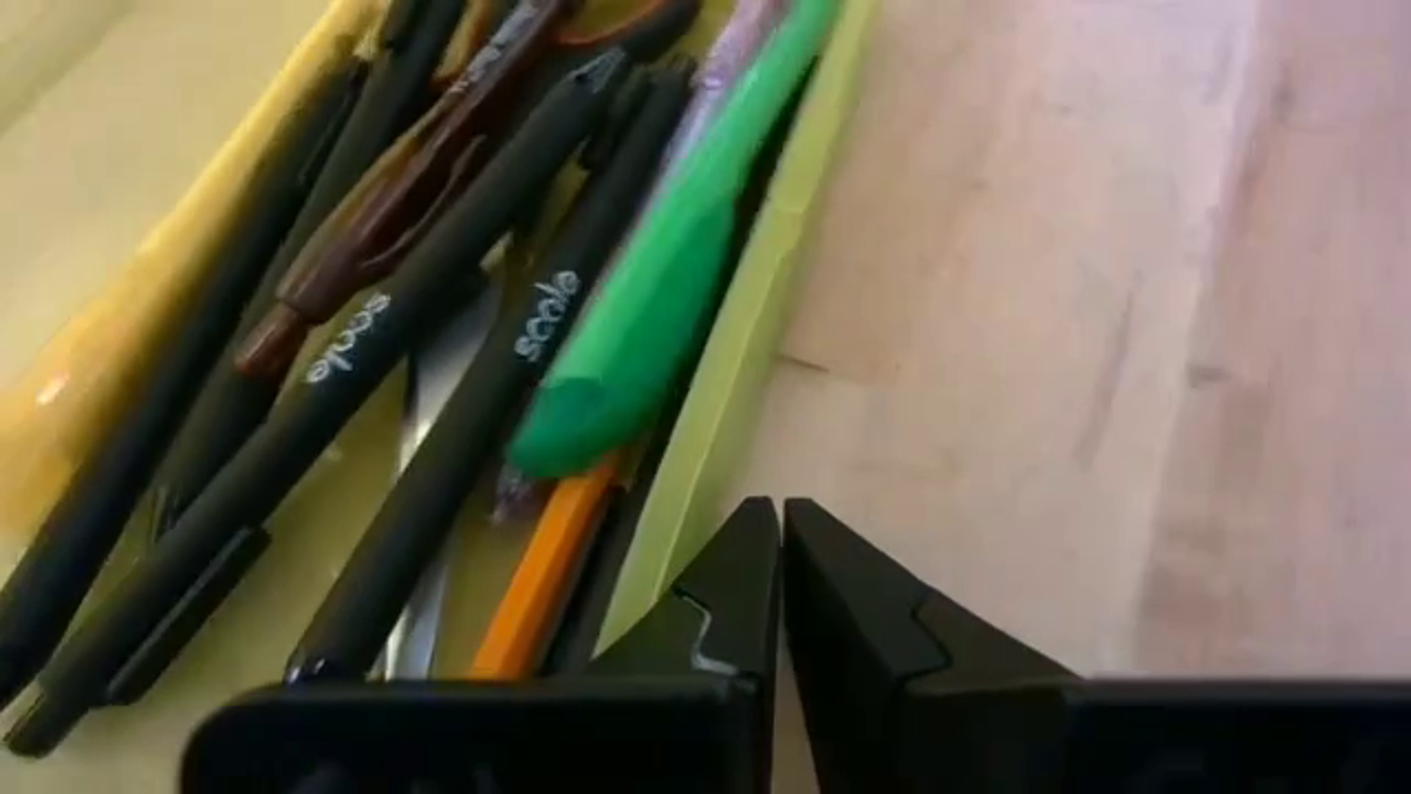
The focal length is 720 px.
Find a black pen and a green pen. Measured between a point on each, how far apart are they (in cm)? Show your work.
Black pen: at (124, 642), depth ~ 10.0 cm
Green pen: at (600, 395), depth ~ 10.1 cm
Gap across the image ~ 7.6 cm
Depth gap = 10.1 - 10.0 = 0.1 cm
Distance = sqrt(gap across the image**2 + depth gap**2) = sqrt(7.6**2 + 0.1**2) = 7.6 cm
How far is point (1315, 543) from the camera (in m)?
0.102
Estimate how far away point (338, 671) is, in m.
0.090
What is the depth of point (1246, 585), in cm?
10.1
